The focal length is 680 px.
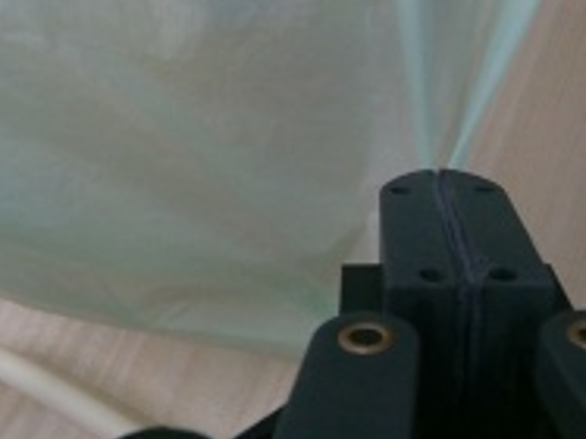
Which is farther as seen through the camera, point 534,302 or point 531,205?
point 531,205

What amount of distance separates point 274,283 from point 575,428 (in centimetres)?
13.6

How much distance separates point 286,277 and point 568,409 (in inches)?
5.21

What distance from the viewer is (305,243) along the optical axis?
7.35 inches

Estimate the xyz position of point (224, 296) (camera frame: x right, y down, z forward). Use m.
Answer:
(-0.019, 0.022, 0.199)

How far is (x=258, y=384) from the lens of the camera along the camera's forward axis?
20.5cm

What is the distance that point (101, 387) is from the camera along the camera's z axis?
21.9 cm

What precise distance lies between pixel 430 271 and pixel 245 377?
0.132 metres

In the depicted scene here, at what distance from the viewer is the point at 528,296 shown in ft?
0.259

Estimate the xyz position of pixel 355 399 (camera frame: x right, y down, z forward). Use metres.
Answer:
(0.006, 0.017, 0.065)

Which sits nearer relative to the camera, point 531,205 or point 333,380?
point 333,380

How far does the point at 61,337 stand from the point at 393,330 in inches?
7.04

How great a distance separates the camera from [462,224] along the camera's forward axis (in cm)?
9.7

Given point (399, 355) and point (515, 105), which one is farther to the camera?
point (515, 105)

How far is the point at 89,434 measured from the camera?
0.703 ft

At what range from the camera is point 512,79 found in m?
0.220

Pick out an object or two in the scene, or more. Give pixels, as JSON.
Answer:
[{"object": "taut pleat", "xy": [430, 101]}]

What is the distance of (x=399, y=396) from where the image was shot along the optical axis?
0.211 feet
